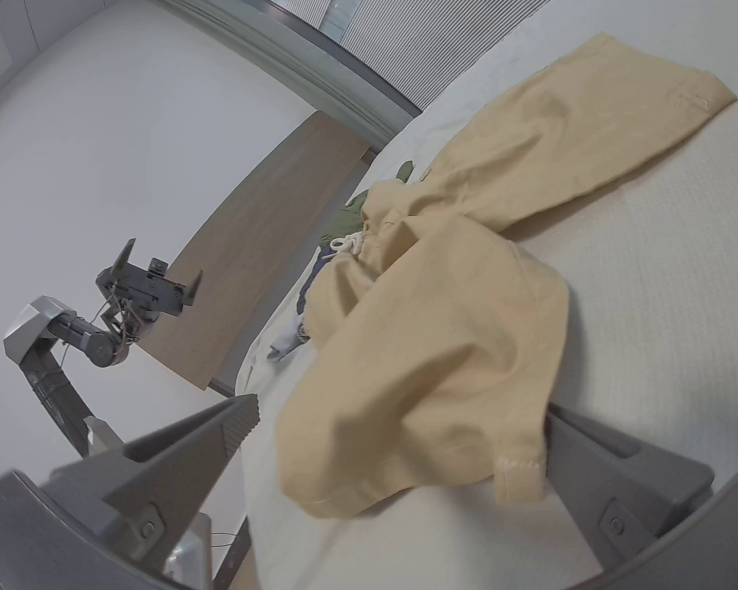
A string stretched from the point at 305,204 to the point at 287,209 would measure 3.5 inches.
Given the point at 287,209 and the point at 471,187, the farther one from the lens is the point at 287,209.
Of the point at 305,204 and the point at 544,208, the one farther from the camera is the point at 305,204.
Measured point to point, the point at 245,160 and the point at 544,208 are 55.4 inches apart.
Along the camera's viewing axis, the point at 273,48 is 43.8 inches out.
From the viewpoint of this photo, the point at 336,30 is 43.4 inches away.
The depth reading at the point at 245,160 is 46.1 inches.
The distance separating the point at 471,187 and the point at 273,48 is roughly 68.4 inches.
